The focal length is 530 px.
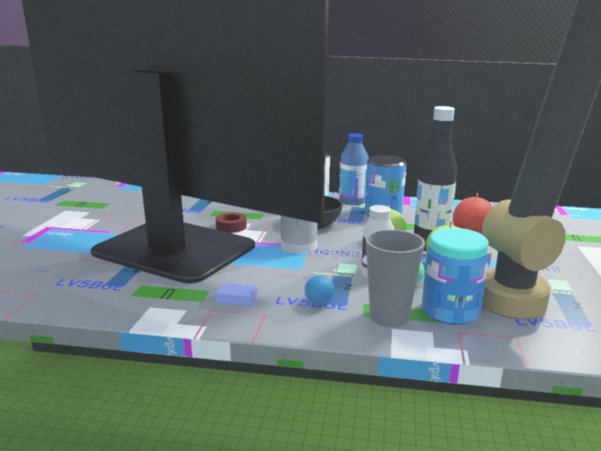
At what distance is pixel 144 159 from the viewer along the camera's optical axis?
2.620 feet

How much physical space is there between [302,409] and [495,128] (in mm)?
919

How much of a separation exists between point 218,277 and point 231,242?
10.9 centimetres

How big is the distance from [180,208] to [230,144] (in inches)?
5.69

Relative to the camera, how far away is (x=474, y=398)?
153.2 centimetres

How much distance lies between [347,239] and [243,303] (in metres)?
0.27

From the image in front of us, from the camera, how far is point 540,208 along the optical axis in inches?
24.99

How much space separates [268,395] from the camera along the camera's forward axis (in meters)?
1.56

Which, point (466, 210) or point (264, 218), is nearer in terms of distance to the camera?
point (466, 210)

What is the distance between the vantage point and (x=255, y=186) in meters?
0.75

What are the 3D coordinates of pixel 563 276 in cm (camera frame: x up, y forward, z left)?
(-7.7, 78.4, -40.0)

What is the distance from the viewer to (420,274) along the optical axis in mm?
736

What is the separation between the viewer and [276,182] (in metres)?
0.73

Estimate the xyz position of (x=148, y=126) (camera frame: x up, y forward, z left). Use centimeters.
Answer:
(14.2, 77.4, 21.8)

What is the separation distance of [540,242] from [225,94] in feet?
1.48

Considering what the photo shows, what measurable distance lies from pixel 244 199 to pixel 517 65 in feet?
2.63

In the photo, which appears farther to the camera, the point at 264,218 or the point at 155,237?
the point at 264,218

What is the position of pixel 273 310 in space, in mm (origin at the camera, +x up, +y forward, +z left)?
(-111, 693, 35)

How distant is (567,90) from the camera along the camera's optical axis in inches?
23.50

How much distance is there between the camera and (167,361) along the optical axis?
5.569ft

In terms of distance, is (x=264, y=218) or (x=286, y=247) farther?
(x=264, y=218)
